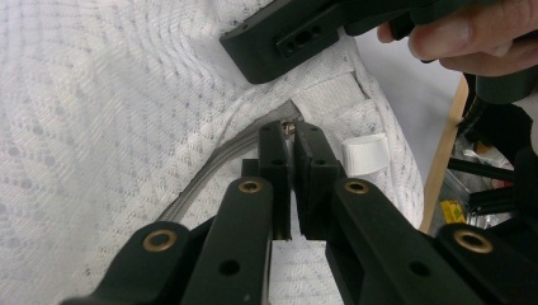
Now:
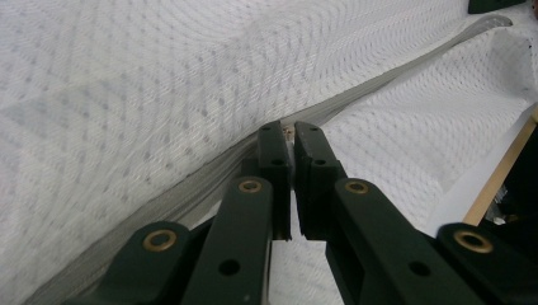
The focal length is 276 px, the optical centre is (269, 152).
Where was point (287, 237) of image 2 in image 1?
on the gripper
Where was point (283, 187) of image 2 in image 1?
on the gripper
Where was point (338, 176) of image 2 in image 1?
on the gripper
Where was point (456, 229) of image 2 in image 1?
on the gripper
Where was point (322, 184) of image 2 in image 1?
on the gripper
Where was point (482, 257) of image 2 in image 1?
on the gripper
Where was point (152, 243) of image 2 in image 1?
on the gripper
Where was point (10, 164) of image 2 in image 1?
out of view
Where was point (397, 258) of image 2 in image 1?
on the gripper
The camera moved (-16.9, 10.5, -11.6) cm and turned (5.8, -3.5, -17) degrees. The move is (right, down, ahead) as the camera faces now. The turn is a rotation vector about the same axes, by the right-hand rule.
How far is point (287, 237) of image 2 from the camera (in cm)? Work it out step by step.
Same point in image 1: it moves with the camera, so can't triangulate
Depth by eye ~ 8.9 cm
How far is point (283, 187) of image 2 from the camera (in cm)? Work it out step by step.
Same point in image 1: it moves with the camera, so can't triangulate
Depth by eye ~ 8.6 cm
